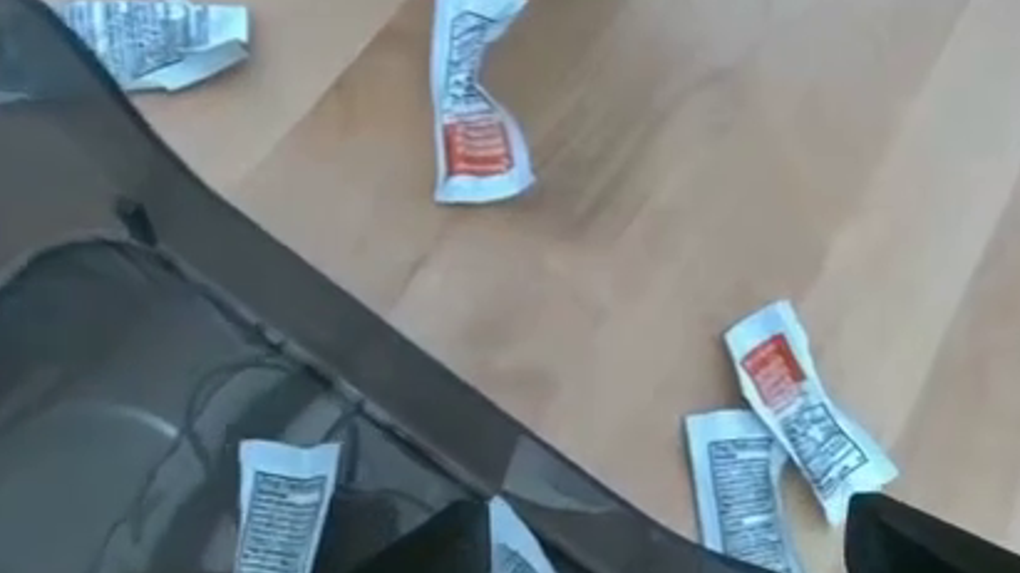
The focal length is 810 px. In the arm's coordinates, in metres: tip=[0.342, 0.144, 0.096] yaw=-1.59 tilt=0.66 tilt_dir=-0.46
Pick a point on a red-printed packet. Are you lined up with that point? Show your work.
Red-printed packet: at (835, 450)
Spot straight below the gripper: (518, 544)
Offset right in the picture ≈ 0.093 m
Offset up in the picture ≈ 0.027 m
Picture right, in the arm's axes = (cos(yaw), sin(yaw)) = (cos(-1.59), sin(-1.59)) = (-0.019, -1.000)
Picture up, in the arm's axes = (-sin(yaw), cos(yaw)) = (1.000, -0.019)
Move = offset right * picture right + offset up * picture up = 0.093 * (-0.019, -1.000) + 0.027 * (1.000, -0.019) = (0.025, -0.094) m
New position = tip + move = (0.342, 0.144) + (0.025, -0.094) = (0.367, 0.050) m
Distance to move = sqrt(0.025^2 + (-0.094)^2) = 0.097 m
Lined up (within 0.02 m)? 0.097 >= 0.02, so no
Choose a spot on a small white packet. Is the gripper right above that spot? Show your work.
Small white packet: at (480, 150)
Spot straight below the gripper: (518, 544)
Offset right in the picture ≈ -0.012 m
Offset up in the picture ≈ 0.102 m
Picture right, in the arm's axes = (cos(yaw), sin(yaw)) = (cos(-1.59), sin(-1.59)) = (-0.019, -1.000)
Picture up, in the arm's axes = (-sin(yaw), cos(yaw)) = (1.000, -0.019)
Move = offset right * picture right + offset up * picture up = -0.012 * (-0.019, -1.000) + 0.102 * (1.000, -0.019) = (0.102, 0.010) m
New position = tip + move = (0.342, 0.144) + (0.102, 0.010) = (0.444, 0.154) m
Distance to move = sqrt(0.102^2 + 0.010^2) = 0.102 m
Lined up (within 0.02 m)? 0.102 >= 0.02, so no
